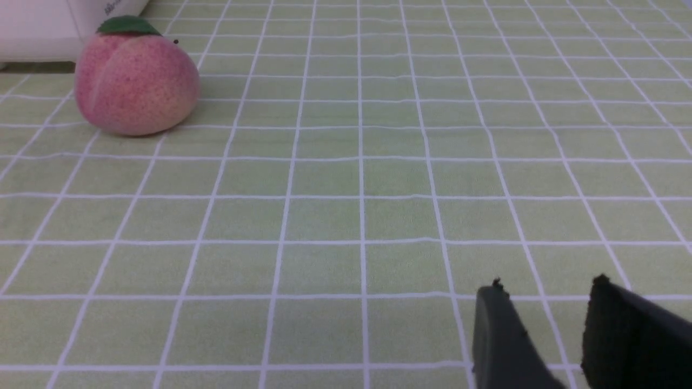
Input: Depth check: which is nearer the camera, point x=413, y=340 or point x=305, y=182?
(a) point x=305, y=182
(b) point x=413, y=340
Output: b
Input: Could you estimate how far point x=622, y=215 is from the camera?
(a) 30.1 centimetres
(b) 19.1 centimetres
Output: a
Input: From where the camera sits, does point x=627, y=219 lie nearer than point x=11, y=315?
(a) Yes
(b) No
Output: b
